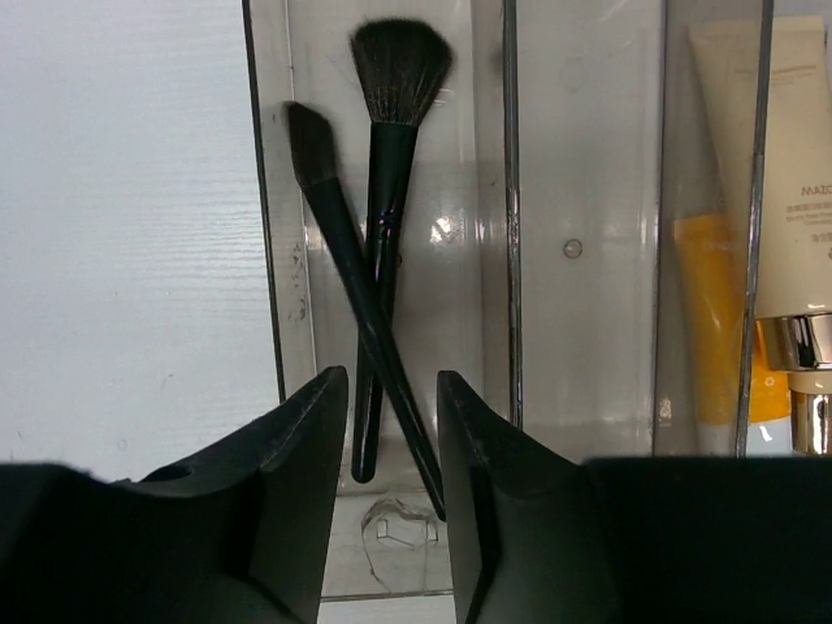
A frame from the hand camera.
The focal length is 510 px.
How far off is the black brush near (403,59) from the hand's fingertips, in centimetres?
=> 12.3 cm
